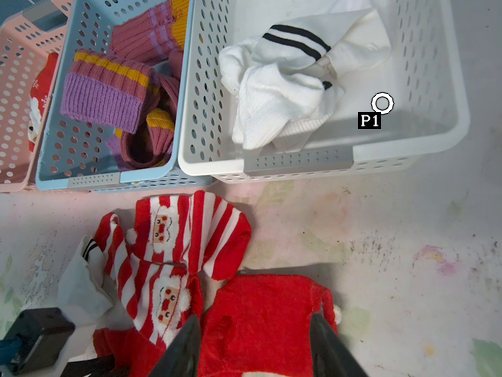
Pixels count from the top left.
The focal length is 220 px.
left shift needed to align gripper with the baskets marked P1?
nope

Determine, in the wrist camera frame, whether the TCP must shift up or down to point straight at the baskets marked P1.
up

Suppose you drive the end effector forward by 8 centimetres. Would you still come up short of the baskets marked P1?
yep

